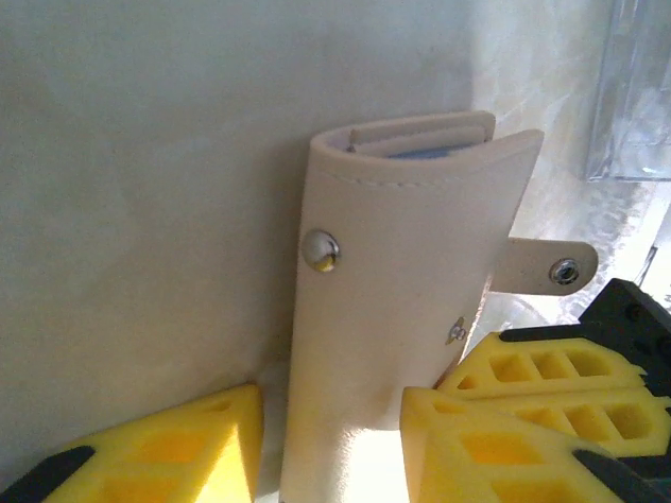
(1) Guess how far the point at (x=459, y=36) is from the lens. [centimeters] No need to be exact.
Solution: 10 cm.
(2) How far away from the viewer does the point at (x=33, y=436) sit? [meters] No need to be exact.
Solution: 0.06 m.
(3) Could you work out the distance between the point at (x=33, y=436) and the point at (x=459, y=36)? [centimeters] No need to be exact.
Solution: 11 cm.
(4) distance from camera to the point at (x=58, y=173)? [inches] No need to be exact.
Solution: 2 in.
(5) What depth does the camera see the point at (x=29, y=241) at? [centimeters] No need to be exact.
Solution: 5 cm.
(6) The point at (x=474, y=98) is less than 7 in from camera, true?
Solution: Yes.
